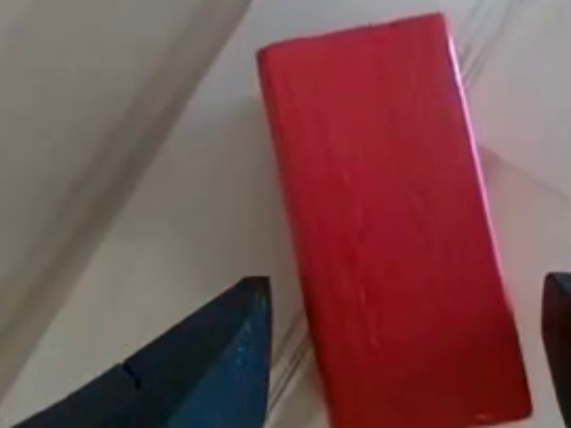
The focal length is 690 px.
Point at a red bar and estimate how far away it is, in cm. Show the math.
Pixel: (390, 226)
Edges: (296, 255), (487, 212)
Span in pixels = sqrt((487 - 296)^2 + (255 - 212)^2) = 196 px
Actual span: about 2.8 cm
Distance from the camera = focal length * actual span / span in pixels = 690 * 2.8 / 196 = 9.9 cm
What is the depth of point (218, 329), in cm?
8.3
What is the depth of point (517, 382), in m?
0.10
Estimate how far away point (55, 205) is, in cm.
12.5
